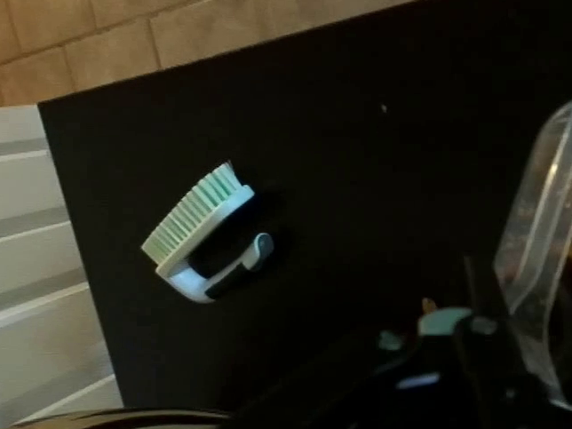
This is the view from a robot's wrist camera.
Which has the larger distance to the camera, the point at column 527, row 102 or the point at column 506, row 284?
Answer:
The point at column 527, row 102 is deeper.
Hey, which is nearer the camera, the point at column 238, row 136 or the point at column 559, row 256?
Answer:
the point at column 559, row 256
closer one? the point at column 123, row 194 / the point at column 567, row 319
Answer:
The point at column 567, row 319 is closest.
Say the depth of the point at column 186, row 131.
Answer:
I'd estimate 48.4 cm.
